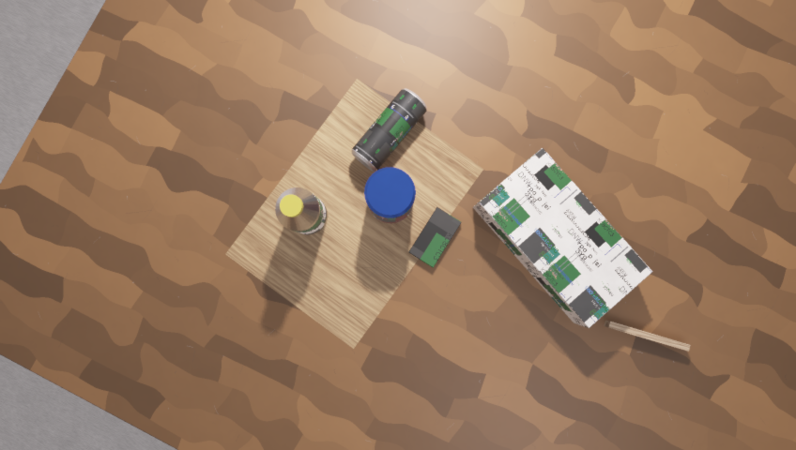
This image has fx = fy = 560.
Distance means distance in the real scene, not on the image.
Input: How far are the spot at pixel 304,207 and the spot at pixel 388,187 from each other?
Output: Approx. 4.8 inches.
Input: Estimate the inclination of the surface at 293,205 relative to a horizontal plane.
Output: Approx. 0°.
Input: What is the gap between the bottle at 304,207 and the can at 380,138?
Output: Approx. 3.5 inches.
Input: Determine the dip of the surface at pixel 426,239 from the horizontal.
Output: Approx. 0°.
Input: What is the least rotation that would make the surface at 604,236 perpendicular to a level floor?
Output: Approx. 90°.
